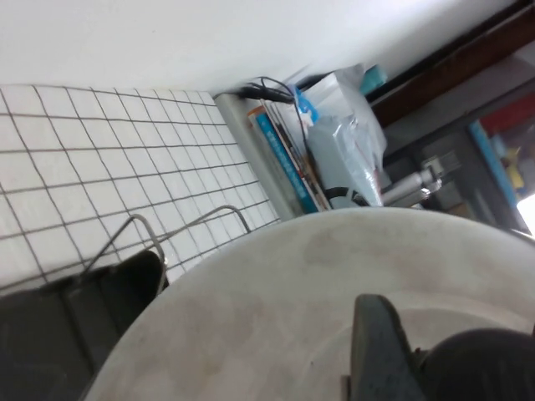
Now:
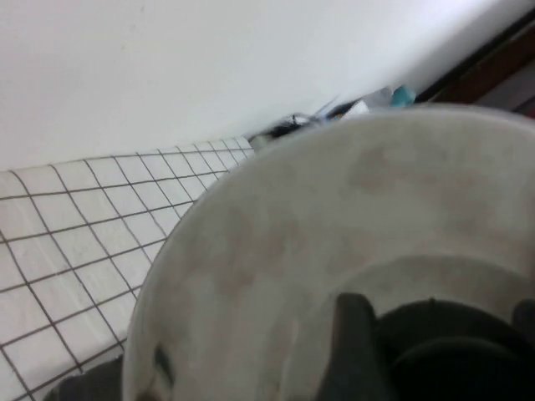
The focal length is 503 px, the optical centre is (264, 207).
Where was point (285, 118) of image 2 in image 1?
[253, 79]
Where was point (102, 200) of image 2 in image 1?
[47, 130]
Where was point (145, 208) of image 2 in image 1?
[92, 145]
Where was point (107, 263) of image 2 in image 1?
[42, 193]
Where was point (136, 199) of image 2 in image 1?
[84, 134]
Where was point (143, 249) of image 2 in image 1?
[83, 186]
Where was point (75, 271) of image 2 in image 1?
[7, 196]
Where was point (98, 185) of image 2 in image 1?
[44, 113]
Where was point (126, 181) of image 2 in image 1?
[76, 115]
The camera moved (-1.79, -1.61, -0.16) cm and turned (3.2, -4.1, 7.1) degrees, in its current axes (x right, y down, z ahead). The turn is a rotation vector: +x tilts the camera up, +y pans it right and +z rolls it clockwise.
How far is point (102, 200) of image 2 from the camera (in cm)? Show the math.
Same point in image 1: (47, 130)
Lens distortion: small
Without the rotation = (47, 130) rotated by (-3.2, 4.1, -7.1) degrees = (84, 184)
Disparity in x = 84 − 102 = -18 px
Pixels from centre = 84 − 264 = -180 px
Depth = (focal length × move right − pixels from centre × move ahead) / disparity = (503 × (-1.79) − (-180) × (-0.16)) / (-18) = (-900.37 − 28.8) / (-18) = -929.17 / (-18) = 51.6 cm
